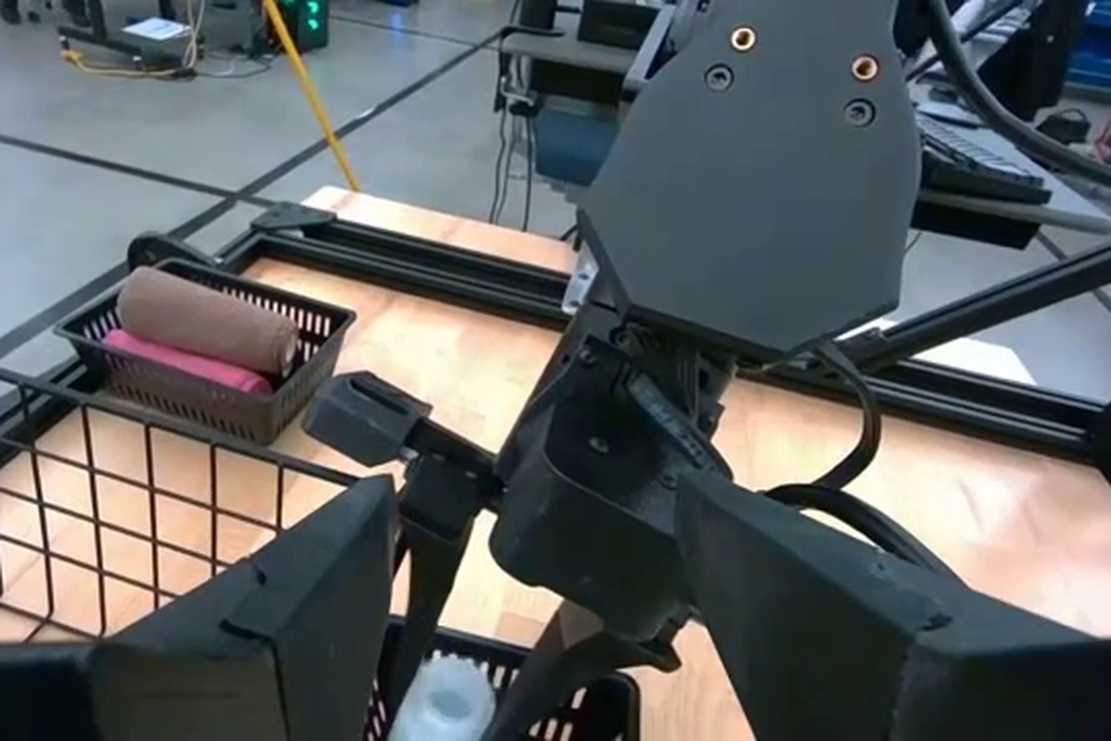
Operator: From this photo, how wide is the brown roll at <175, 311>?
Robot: 3.8 cm
